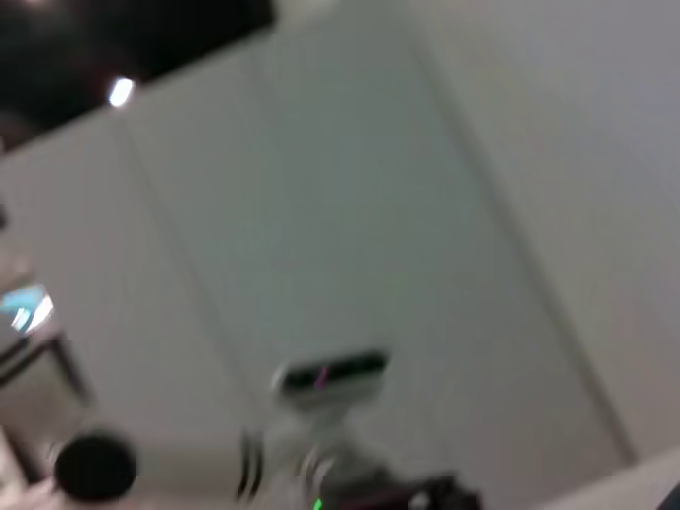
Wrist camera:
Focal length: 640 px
Can you tell how far the surface at 248,255 is from the camera? A rough figure will do. Reply in plain English.
=> It's 1.3 meters away.
How far from the camera would you say the surface at 277,279 is? A rough figure will do. Reply in plain English.
=> Its depth is about 1.3 meters.
What's the camera's distance to the surface at 420,193? A rough figure will do. Reply in plain English.
=> Estimated at 1.2 meters.
What's the distance from my viewpoint to the surface at 146,284? A rough figure will do. Reply in plain English.
=> Close to 1.3 meters.
Estimate depth: the surface at 227,75. A rough figure will do. Reply in plain English.
=> 1.3 meters from the camera.
Give me the depth of the surface at 158,294. A rough figure will do. Reply in plain English.
=> The depth is 1.3 meters.
Please report the distance between the lens and the surface at 519,298. A rough figure will do. Reply in plain English.
=> 1.2 meters from the camera.
